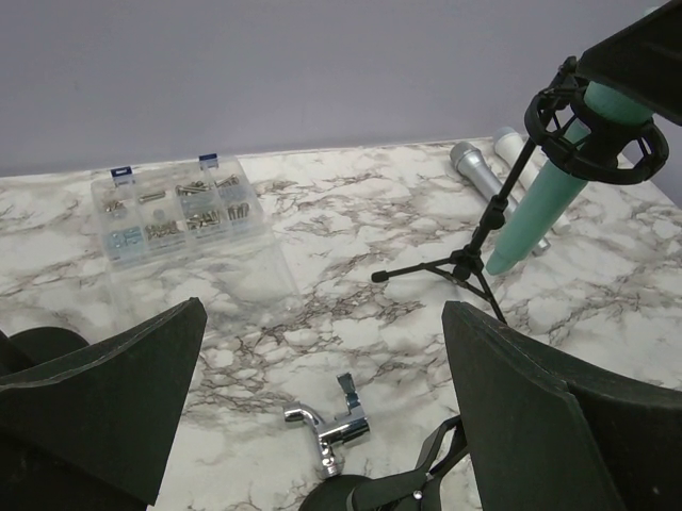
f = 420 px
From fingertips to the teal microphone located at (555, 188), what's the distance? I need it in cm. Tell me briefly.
The distance separating the teal microphone located at (555, 188) from the fingertips is 25 cm.
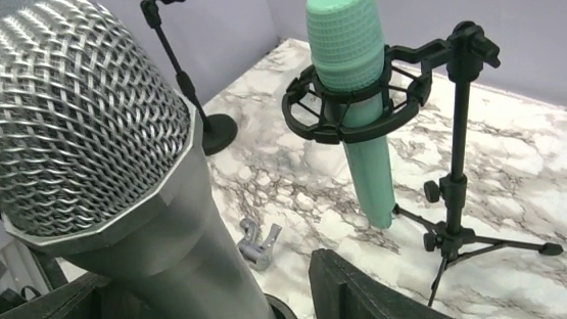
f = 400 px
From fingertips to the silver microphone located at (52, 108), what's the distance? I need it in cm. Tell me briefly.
The distance separating the silver microphone located at (52, 108) from the fingertips is 9 cm.
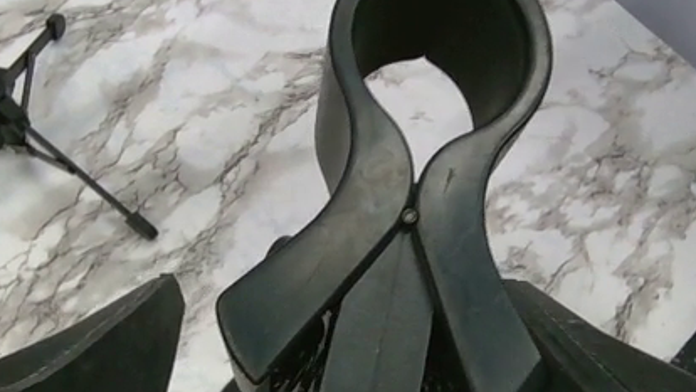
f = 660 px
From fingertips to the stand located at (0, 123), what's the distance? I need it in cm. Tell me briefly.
The distance separating the stand located at (0, 123) from the fingertips is 33 cm.
